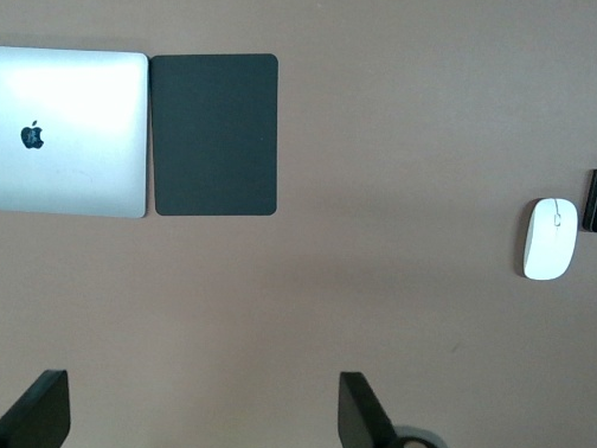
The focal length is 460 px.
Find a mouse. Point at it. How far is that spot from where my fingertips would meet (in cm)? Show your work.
Where the fingertips would meet: at (203, 395), depth ≈ 16.4 cm
Mouse: at (553, 225), depth ≈ 59.5 cm
Forward = object depth - fingertip depth = 59.5 - 16.4 = 43.1 cm
Right of the fingertips ≈ 43.1 cm
Down from the fingertips ≈ -5.7 cm
Total distance = √(forward² + right² + down²) = √(43.1² + 43.1² + (-5.7)²) = 61.2 cm
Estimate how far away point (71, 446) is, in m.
0.696
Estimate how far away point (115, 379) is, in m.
0.672
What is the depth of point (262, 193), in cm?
61.5
